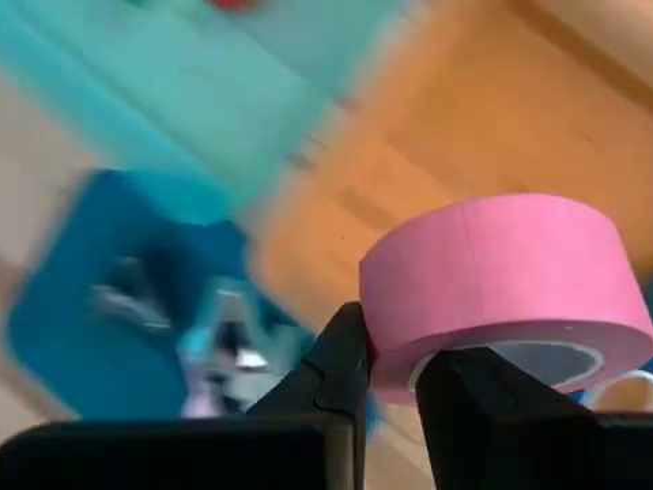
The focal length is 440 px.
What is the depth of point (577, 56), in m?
0.222
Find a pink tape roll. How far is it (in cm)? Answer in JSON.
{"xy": [499, 274], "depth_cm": 7.5}
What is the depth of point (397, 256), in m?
0.086
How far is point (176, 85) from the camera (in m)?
0.271
